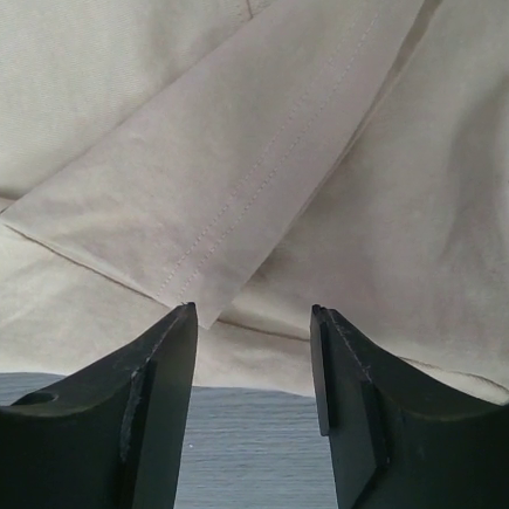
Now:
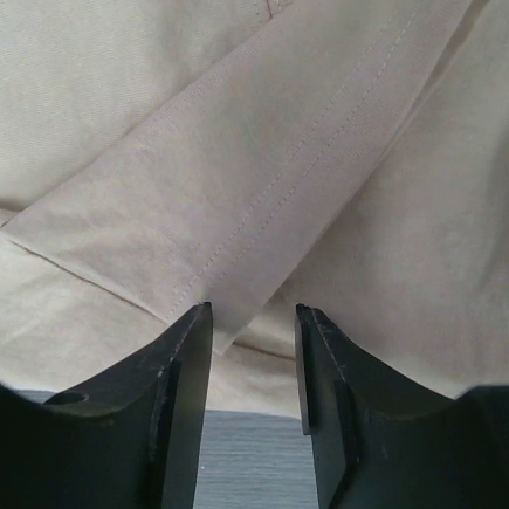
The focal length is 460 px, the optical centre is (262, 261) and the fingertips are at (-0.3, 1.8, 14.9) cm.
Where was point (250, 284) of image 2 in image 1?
[234, 263]
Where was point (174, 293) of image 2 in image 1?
[164, 271]
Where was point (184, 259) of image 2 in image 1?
[173, 239]
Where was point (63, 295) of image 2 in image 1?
[58, 279]
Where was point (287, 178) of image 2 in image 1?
[267, 163]
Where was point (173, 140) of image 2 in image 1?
[163, 130]
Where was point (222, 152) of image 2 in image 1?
[209, 140]
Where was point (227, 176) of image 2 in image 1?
[213, 161]
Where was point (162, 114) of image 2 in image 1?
[152, 105]
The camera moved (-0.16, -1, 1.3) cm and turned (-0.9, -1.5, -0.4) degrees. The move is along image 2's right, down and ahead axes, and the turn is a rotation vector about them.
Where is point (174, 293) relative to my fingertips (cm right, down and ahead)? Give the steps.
Match in image 1: (164, 271)
Lens distortion: small
With the camera's turn undone = (164, 271) rotated by (0.9, 1.5, 0.4) degrees = (176, 263)
Parallax in y = 263 - 293 = -30 px
Pixels from centre = 263 - 261 = 2 px
Depth = (focal length * move down - pixels from centre * move ahead) / parallax = (460 * (-1) - 2 * 1.3) / (-30) = (-460 - 2.6) / (-30) = -462.6 / (-30) = 15.4 cm
Right of the camera = (x - centre x) * depth / focal length = (174 - 262) * 15.4 / 460 = -2.9 cm
Down from the camera = (y - centre y) * depth / focal length = (293 - 261) * 15.4 / 460 = 1.1 cm
Offset = (right, down, depth) - fingertips = (-2.9, 1.1, 15.4) - (-0.3, 1.8, 14.9) = (-2.6, -0.7, 0.5) cm
Between the fingers? maybe
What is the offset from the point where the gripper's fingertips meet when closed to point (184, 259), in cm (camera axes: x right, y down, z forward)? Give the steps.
Match in image 1: (173, 239)
Lens distortion: small
With the camera's turn undone = (173, 239) rotated by (0.9, 1.5, 0.4) degrees = (186, 231)
Parallax in y = 231 - 259 = -28 px
Pixels from centre = 231 - 261 = -30 px
Depth = (focal length * move down - pixels from centre * move ahead) / parallax = (460 * (-1) - (-30) * 1.3) / (-28) = (-460 - (-39)) / (-28) = -421 / (-28) = 15.0 cm
Right of the camera = (x - centre x) * depth / focal length = (184 - 262) * 15.0 / 460 = -2.5 cm
Down from the camera = (y - centre y) * depth / focal length = (259 - 261) * 15.0 / 460 = -0.1 cm
Offset = (right, down, depth) - fingertips = (-2.5, -0.1, 15.0) - (-0.3, 1.8, 14.9) = (-2.2, -1.9, 0.1) cm
Between the fingers? maybe
